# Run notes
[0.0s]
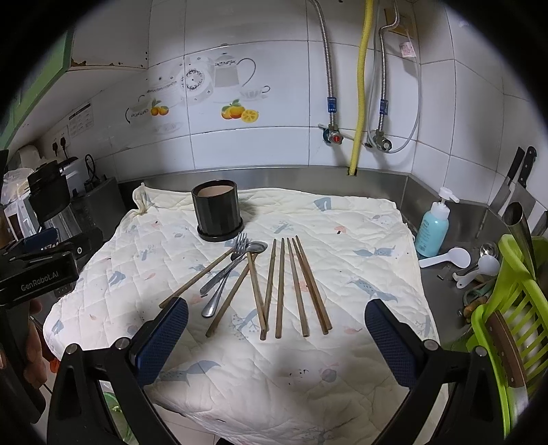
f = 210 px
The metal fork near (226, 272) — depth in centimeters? It's about 37.8 cm away.
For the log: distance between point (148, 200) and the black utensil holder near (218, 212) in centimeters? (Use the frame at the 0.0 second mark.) About 34.1 cm, straight-line.
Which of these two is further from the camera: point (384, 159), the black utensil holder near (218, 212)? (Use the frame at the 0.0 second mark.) Point (384, 159) is more distant.
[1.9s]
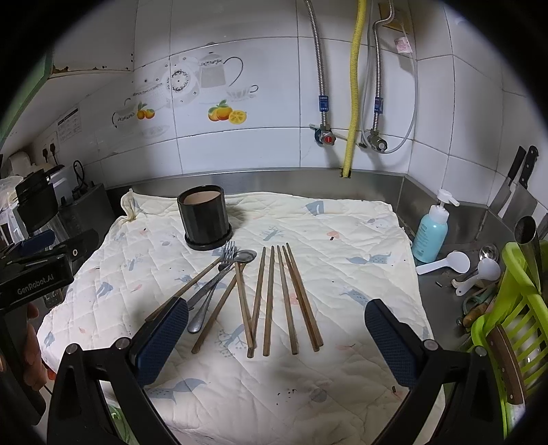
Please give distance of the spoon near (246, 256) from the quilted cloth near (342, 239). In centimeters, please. Close to 21.1 cm.
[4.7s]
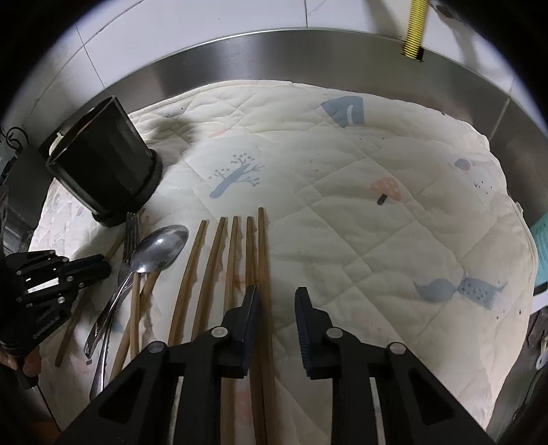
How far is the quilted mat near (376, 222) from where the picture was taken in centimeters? I'd say 15.1 cm.
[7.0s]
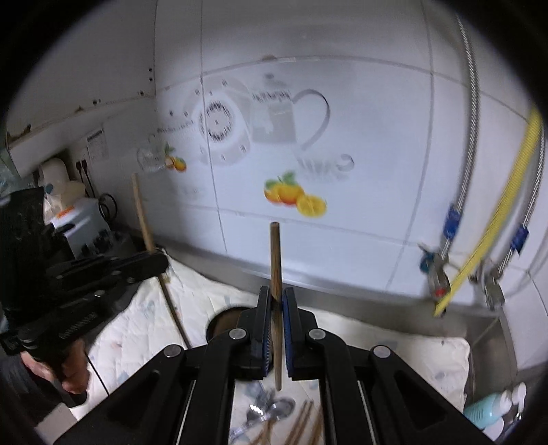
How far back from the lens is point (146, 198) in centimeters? The depth is 45.6 cm.
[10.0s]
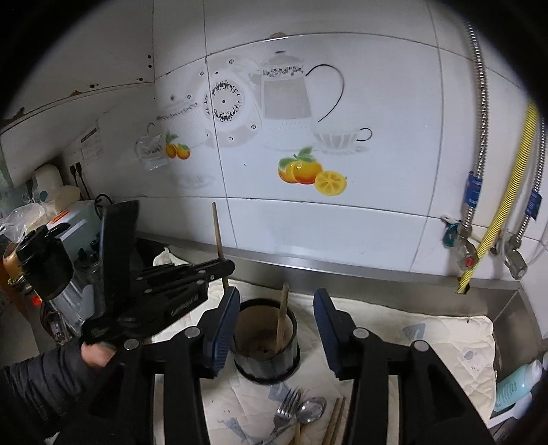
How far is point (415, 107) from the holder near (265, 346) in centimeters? About 42.8 cm.
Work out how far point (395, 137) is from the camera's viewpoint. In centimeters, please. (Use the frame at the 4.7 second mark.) 18.2 cm.
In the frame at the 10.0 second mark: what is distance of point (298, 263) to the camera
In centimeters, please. Its depth is about 36.3 cm.
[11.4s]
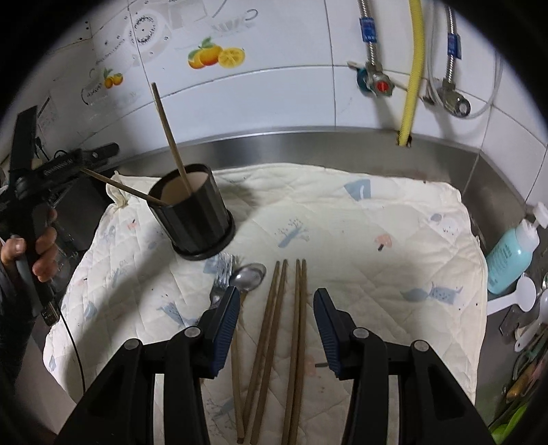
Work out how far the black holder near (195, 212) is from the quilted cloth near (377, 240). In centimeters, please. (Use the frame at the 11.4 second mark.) The distance is about 25.4 cm.
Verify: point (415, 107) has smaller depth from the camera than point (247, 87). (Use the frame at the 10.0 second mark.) Yes
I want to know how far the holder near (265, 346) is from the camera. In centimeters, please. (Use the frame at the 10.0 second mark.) 33.0 cm, roughly.
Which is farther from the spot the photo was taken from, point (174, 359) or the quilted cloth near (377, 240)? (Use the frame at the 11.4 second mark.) the quilted cloth near (377, 240)
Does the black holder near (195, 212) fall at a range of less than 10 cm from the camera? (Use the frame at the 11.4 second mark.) No
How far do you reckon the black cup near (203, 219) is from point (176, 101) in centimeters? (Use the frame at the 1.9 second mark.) Roughly 34.0 cm in a straight line.
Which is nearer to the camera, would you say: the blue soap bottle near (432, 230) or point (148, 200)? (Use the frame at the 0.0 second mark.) The blue soap bottle near (432, 230) is nearer.
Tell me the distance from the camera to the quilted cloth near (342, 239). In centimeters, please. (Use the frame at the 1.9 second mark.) It's about 44.6 cm away.
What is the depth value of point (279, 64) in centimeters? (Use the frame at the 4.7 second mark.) I'd say 17.9 cm.
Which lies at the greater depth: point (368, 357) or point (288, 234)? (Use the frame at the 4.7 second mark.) Point (288, 234) is farther.
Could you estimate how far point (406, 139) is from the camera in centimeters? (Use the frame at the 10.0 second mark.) It's 20.9 cm away.
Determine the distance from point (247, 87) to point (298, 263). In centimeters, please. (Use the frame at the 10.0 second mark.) Just about 29.6 cm.
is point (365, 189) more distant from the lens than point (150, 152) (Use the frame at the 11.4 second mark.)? No
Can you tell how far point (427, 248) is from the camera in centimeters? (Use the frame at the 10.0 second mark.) About 27.7 cm.
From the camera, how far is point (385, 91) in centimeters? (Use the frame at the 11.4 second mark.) 19.1 cm, roughly.
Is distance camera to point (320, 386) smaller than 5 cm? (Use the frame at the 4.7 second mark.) No
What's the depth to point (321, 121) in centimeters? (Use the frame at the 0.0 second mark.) It's about 48.2 cm away.
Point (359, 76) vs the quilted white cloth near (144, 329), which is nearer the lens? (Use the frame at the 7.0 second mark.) Point (359, 76), I think.
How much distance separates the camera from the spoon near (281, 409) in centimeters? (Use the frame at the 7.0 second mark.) Roughly 26.4 cm.
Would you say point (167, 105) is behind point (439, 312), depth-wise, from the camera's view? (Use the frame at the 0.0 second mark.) Yes
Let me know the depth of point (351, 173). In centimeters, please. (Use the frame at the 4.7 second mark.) Point (351, 173) sits about 17.2 cm away.
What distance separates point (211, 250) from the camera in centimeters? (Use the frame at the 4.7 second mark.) 15.6 cm, roughly.
